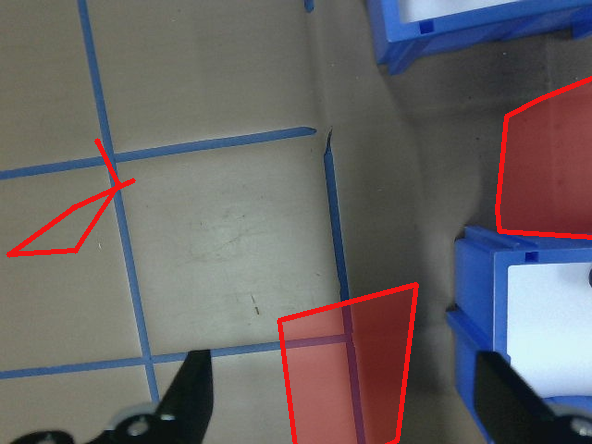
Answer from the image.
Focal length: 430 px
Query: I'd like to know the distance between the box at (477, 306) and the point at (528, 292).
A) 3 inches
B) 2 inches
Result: A) 3 inches
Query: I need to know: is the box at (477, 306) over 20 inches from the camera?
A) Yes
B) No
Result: B) No
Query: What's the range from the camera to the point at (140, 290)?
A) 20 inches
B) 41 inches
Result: A) 20 inches
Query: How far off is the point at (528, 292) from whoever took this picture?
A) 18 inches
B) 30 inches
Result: A) 18 inches
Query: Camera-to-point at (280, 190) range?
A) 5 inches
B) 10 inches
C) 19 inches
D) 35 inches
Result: C) 19 inches
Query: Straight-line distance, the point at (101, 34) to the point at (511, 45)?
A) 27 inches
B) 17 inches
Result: B) 17 inches
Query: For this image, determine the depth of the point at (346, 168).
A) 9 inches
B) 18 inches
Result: B) 18 inches
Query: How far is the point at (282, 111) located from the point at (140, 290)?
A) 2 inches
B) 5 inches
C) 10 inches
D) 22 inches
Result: C) 10 inches
